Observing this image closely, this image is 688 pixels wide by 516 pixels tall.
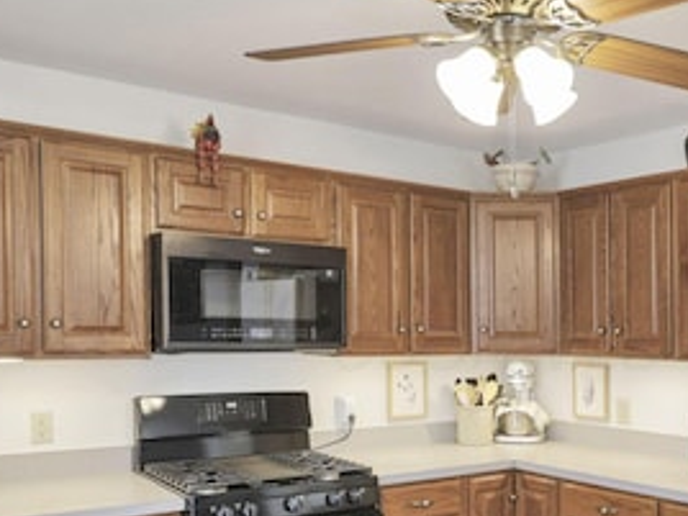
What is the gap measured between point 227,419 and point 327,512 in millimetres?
679

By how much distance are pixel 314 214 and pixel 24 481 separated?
1.44 meters

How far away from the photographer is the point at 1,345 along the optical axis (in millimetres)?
3020

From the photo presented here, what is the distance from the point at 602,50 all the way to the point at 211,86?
6.03 feet

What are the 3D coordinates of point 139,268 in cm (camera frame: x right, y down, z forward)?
(-70, 5, 324)

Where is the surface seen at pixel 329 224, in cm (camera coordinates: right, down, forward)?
(-4, -13, 360)

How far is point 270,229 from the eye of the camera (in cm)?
348

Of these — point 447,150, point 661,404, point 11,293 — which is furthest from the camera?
point 447,150

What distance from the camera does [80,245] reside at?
3159 mm

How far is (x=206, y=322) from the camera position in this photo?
323 centimetres

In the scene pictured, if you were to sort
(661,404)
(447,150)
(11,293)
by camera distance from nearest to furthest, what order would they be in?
(11,293) < (661,404) < (447,150)

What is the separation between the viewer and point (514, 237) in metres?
3.93

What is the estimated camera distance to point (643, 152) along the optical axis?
3891 millimetres

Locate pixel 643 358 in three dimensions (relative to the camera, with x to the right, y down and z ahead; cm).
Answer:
(123, 41, 339)

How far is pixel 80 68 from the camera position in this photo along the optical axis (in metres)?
3.31

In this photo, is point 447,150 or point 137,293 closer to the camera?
point 137,293

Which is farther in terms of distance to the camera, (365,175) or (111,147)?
(365,175)

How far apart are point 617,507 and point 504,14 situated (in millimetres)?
1977

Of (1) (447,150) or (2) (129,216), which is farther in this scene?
(1) (447,150)

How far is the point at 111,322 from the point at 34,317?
240 mm

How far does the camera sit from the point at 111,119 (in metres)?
3.45

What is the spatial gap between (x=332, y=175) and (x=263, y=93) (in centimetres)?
41

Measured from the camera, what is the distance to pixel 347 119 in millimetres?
3846
